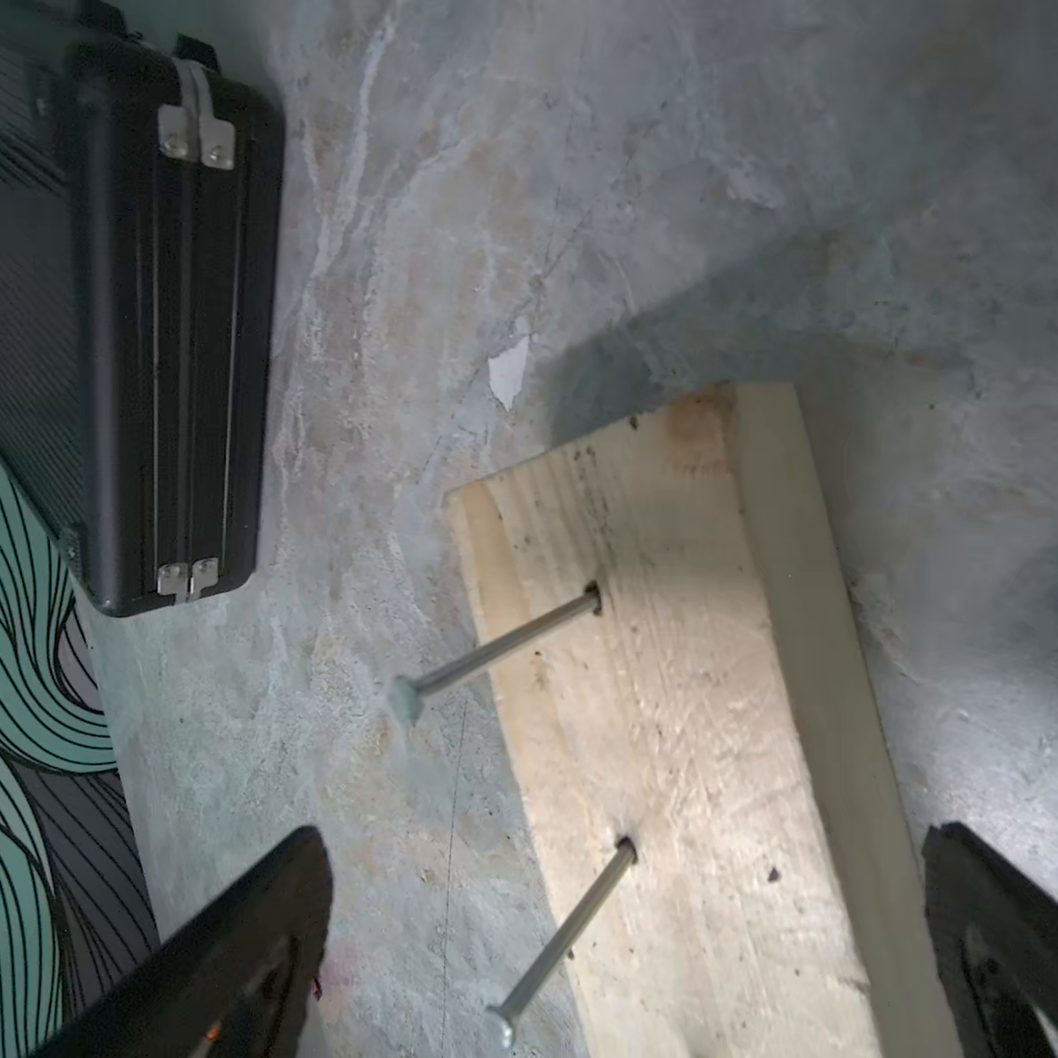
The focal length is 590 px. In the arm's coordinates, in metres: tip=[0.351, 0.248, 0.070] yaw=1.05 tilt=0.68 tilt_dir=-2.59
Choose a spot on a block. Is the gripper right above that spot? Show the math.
Block: at (698, 733)
Where the gripper would land: (694, 785)
Gap right in the image ≈ 0.000 m
Gap up in the image ≈ 0.010 m
Image right, in the arm's axes = (cos(yaw), sin(yaw)) = (cos(1.05), sin(1.05)) = (0.498, 0.867)
Image up, in the arm's axes = (-sin(yaw), cos(yaw)) = (-0.867, 0.498)
Move = gap right × image right + gap up × image up = 0.000 × (0.498, 0.867) + 0.010 × (-0.867, 0.498) = (-0.009, 0.005) m
Goal = tip + move = (0.351, 0.248) + (-0.009, 0.005) = (0.342, 0.253) m
Length of the move = √((-0.009)² + 0.005²) = 0.010 m
Lined up (within 0.02 m)? 0.010 < 0.02, so yes
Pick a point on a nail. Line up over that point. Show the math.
Nail: at (565, 935)
Where the gripper would land: (694, 785)
Gap right in the image ≈ -0.020 m
Gap up in the image ≈ -0.030 m
Image right, in the arm's axes = (cos(yaw), sin(yaw)) = (cos(1.05), sin(1.05)) = (0.498, 0.867)
Image up, in the arm's axes = (-sin(yaw), cos(yaw)) = (-0.867, 0.498)
Move = gap right × image right + gap up × image up = -0.020 × (0.498, 0.867) + (-0.030) × (-0.867, 0.498) = (0.016, -0.032) m
Goal = tip + move = (0.351, 0.248) + (0.016, -0.032) = (0.367, 0.216) m
Length of the move = √(0.016² + (-0.032)²) = 0.036 m
Lined up before the move (within 0.02 m)? 0.036 ≥ 0.02, so no
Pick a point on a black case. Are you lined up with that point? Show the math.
Black case: at (102, 303)
Where the gripper would land: (694, 785)
Gap right in the image ≈ -0.227 m
Gap up in the image ≈ 0.103 m
Image right, in the arm's axes = (cos(yaw), sin(yaw)) = (cos(1.05), sin(1.05)) = (0.498, 0.867)
Image up, in the arm's axes = (-sin(yaw), cos(yaw)) = (-0.867, 0.498)
Move = gap right × image right + gap up × image up = -0.227 × (0.498, 0.867) + 0.103 × (-0.867, 0.498) = (-0.202, -0.146) m
Goal = tip + move = (0.351, 0.248) + (-0.202, -0.146) = (0.149, 0.102) m
Length of the move = √((-0.202)² + (-0.146)²) = 0.249 m
Lined up (within 0.02 m)? 0.249 ≥ 0.02, so no
